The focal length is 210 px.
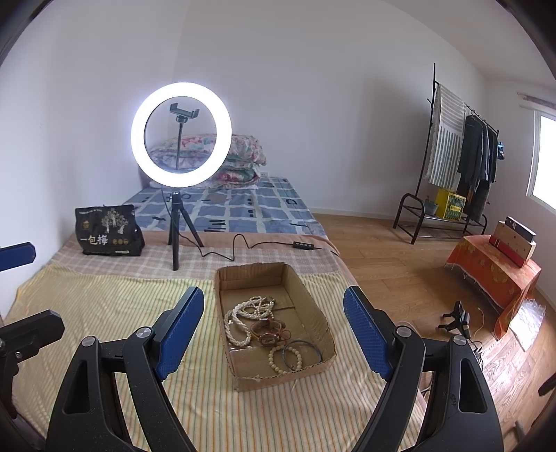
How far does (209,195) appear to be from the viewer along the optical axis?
113.4 centimetres

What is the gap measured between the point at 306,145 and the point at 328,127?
0.246m

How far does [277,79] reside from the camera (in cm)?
139.8

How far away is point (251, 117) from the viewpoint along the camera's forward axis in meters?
1.526

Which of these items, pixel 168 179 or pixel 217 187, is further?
pixel 217 187

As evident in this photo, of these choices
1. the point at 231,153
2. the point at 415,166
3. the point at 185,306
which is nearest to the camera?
the point at 185,306

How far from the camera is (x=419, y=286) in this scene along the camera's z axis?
3.472 ft

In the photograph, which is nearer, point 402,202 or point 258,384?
point 258,384

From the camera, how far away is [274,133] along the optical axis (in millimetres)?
1606

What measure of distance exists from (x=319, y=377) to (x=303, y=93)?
5.920 ft

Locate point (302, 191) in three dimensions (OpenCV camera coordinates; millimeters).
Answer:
(251, -353, 1855)

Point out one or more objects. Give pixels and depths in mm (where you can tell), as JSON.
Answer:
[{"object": "shallow cardboard box", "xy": [315, 306], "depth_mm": 380}, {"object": "lit ring light", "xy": [181, 136]}, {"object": "cream bead bracelet", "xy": [285, 358]}, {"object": "striped cloth", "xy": [87, 306]}]

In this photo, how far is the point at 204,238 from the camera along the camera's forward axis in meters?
0.678

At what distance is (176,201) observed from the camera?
0.521m

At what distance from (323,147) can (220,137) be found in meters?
1.450

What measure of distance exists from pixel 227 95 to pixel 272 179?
2.591 ft

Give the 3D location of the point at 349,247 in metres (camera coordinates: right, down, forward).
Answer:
(0.531, 0.111, 1.436)

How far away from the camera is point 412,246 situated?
1.538 m
